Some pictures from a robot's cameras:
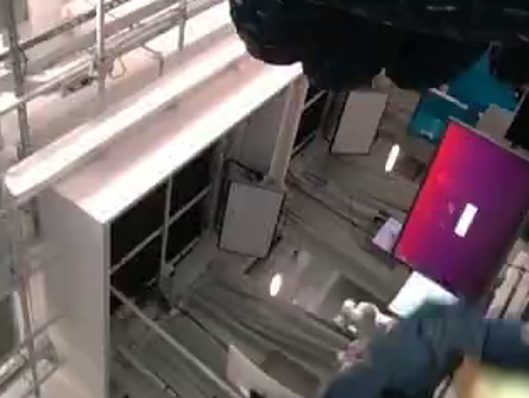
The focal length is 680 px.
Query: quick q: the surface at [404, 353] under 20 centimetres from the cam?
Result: Nope.
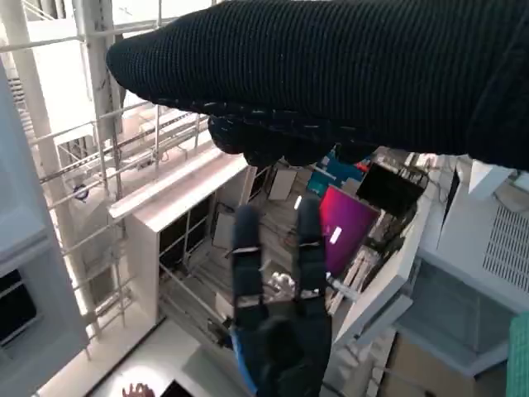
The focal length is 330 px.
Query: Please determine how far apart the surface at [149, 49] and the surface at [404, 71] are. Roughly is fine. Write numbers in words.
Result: Five centimetres.
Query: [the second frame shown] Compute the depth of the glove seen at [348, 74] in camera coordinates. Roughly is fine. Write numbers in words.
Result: Six centimetres.
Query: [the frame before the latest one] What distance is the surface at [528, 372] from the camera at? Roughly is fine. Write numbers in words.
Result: Twenty-five centimetres.
